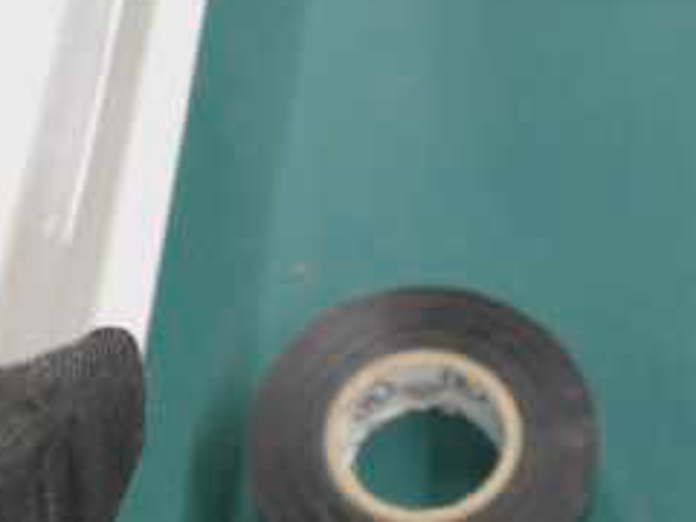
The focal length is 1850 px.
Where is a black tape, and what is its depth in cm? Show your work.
Position in the image: (387, 358)
Endpoints: (250, 464), (595, 464)
Size in the image = 595 - 250 = 345 px
Real size ≈ 6.4 cm
Depth = focal length · real size / size in the image = 1850 · 6.4 / 345 = 34.3 cm
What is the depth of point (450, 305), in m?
0.359
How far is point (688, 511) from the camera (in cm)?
35.6
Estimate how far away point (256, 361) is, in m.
0.374
